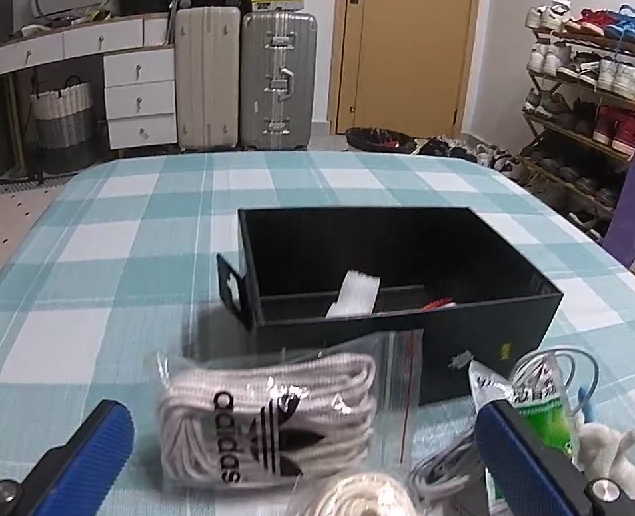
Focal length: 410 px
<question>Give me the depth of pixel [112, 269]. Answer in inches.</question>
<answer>12.5 inches</answer>
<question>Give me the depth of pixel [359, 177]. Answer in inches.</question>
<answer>22.0 inches</answer>
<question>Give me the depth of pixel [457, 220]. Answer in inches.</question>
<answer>12.0 inches</answer>
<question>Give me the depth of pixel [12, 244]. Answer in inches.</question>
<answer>46.4 inches</answer>
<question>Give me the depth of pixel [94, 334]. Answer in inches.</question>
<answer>9.9 inches</answer>
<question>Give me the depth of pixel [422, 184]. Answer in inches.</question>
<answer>22.1 inches</answer>
